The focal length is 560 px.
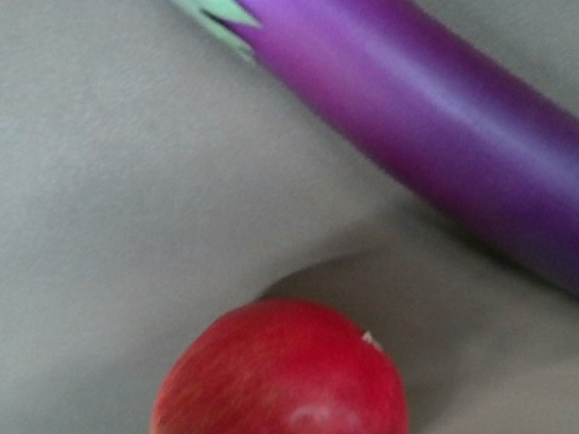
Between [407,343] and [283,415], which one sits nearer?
[283,415]

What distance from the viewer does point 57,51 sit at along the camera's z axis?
0.594 feet

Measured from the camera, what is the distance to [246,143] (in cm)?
18.1

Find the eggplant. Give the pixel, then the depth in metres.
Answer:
(480,142), 0.132 metres

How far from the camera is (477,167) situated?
13.5 centimetres

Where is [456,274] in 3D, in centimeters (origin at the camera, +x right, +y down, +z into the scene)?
(5.5, 1.9, 18.3)

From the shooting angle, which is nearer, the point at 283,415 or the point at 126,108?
the point at 283,415

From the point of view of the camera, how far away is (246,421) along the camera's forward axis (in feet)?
0.459

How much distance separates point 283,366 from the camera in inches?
5.72

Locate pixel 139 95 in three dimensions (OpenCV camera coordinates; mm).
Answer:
(-48, -39, 181)

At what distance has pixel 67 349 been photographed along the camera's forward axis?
0.220 metres

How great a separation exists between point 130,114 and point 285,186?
5.6cm

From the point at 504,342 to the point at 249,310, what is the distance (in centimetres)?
9.0

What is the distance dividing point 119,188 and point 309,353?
0.091 meters

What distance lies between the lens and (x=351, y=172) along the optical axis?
0.179m

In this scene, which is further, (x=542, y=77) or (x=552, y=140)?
(x=542, y=77)

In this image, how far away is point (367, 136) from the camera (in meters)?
0.140

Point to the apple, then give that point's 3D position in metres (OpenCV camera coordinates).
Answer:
(282, 433), at (-0.002, 0.055, 0.139)

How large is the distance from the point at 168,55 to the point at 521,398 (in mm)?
166
